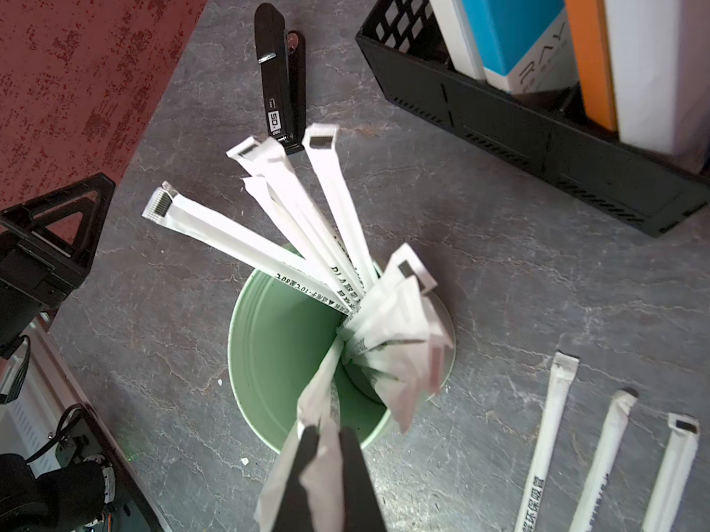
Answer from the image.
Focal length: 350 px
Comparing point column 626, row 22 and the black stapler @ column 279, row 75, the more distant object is the black stapler @ column 279, row 75.
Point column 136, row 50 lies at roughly 0.509 m from the camera.
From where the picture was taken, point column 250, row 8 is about 0.464 m away.
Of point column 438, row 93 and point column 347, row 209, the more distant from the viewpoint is point column 438, row 93.
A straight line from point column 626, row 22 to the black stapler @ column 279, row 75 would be 0.309 m long.
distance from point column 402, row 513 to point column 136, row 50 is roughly 0.661 m
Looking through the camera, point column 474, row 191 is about 0.312 m away.
